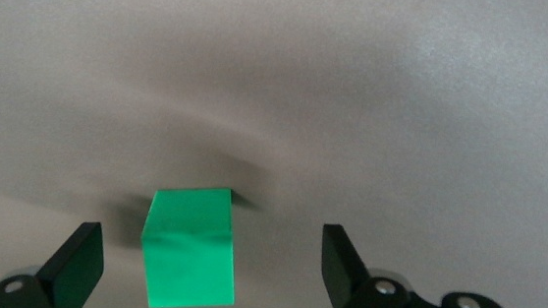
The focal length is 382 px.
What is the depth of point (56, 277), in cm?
11.5
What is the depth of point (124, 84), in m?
0.152
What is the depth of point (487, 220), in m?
0.170
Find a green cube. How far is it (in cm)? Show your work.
Location: (190, 246)
Endpoints: (185, 189), (189, 306)
Size in pixels = √((189 - 185)² + (306 - 189)²) = 117 px
Real size ≈ 4.5 cm
Distance from the camera = focal length · real size / size in pixels = 382 · 4.5 / 117 = 14.7 cm
